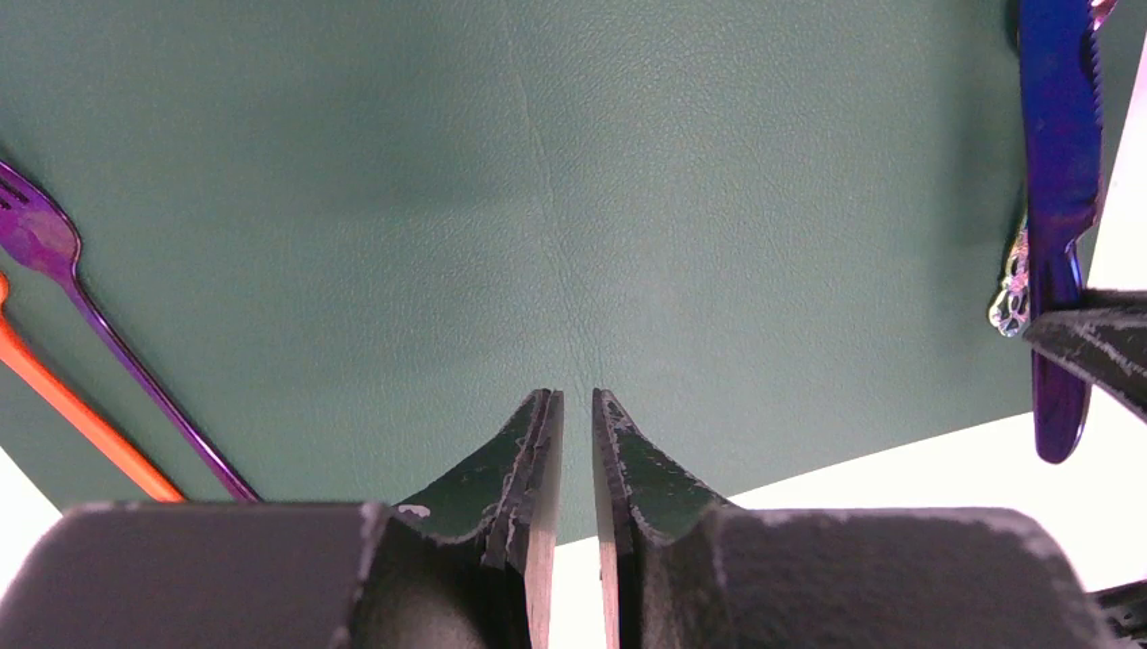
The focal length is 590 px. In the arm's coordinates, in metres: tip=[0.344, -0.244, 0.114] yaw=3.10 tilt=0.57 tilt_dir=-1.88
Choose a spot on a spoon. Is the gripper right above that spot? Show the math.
Spoon: pixel (18, 357)
Going straight down, the gripper lands at: (553, 339)
Gap right in the image: about -0.152 m
Gap up in the image: about 0.006 m (as if seen from straight overhead; perspective puts the point's pixel below the landing spot)
Image right, in the arm's axes = (cos(yaw), sin(yaw)) = (cos(3.10), sin(3.10)) = (-0.999, 0.042)
Image up, in the arm's axes = (-sin(yaw), cos(yaw)) = (-0.042, -0.999)
Move = gap right * image right + gap up * image up = -0.152 * (-0.999, 0.042) + 0.006 * (-0.042, -0.999) = (0.152, -0.012) m
New position = tip + move = (0.344, -0.244) + (0.152, -0.012) = (0.496, -0.256) m
Length of the move = sqrt(0.152^2 + (-0.012)^2) = 0.152 m
Lined up (within 0.02 m)? 0.152 >= 0.02, so no
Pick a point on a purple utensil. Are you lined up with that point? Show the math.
Purple utensil: pixel (37, 230)
Going straight down, the gripper lands at: (553, 339)
Gap right in the image: about -0.136 m
Gap up in the image: about 0.041 m
Image right, in the arm's axes = (cos(yaw), sin(yaw)) = (cos(3.10), sin(3.10)) = (-0.999, 0.042)
Image up, in the arm's axes = (-sin(yaw), cos(yaw)) = (-0.042, -0.999)
Move = gap right * image right + gap up * image up = -0.136 * (-0.999, 0.042) + 0.041 * (-0.042, -0.999) = (0.134, -0.047) m
New position = tip + move = (0.344, -0.244) + (0.134, -0.047) = (0.478, -0.291) m
Length of the move = sqrt(0.134^2 + (-0.047)^2) = 0.142 m
Lined up (within 0.02 m)? 0.142 >= 0.02, so no
